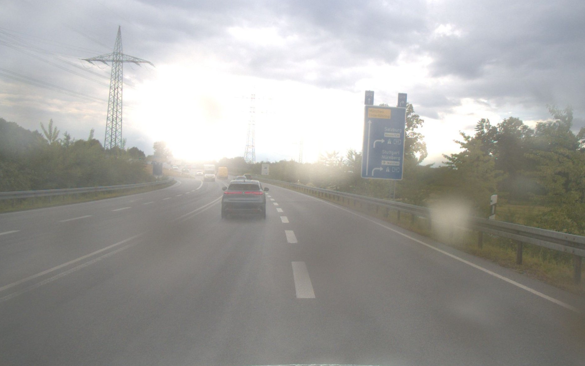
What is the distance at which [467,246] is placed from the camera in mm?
12154

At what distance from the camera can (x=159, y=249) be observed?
1142cm

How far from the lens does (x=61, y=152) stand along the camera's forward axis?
4261 centimetres

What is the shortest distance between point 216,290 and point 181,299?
2.20 feet

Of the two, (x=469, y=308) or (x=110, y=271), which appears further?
(x=110, y=271)

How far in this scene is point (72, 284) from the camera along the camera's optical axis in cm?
732

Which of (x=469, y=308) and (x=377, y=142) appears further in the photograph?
(x=377, y=142)

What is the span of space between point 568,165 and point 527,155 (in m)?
2.67

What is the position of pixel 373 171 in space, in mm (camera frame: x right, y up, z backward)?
(5374, 734, -33169)

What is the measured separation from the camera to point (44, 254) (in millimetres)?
9925

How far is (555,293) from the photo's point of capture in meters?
7.04

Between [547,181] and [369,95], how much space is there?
16.9m

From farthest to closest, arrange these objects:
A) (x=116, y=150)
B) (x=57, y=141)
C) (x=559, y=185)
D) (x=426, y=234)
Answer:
(x=116, y=150) > (x=57, y=141) > (x=559, y=185) > (x=426, y=234)

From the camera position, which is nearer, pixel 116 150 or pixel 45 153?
pixel 45 153

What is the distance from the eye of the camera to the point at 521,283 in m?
7.79

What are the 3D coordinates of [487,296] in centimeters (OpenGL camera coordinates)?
(267, -148, -688)

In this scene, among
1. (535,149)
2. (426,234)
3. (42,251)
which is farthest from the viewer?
(535,149)

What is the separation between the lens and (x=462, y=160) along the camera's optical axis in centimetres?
2901

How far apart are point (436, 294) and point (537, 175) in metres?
13.6

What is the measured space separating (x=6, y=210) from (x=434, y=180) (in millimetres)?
24368

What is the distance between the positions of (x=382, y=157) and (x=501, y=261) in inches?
929

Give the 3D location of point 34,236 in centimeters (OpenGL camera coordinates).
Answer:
(-670, -134, -1311)

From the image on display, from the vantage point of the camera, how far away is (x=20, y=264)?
8.98 m
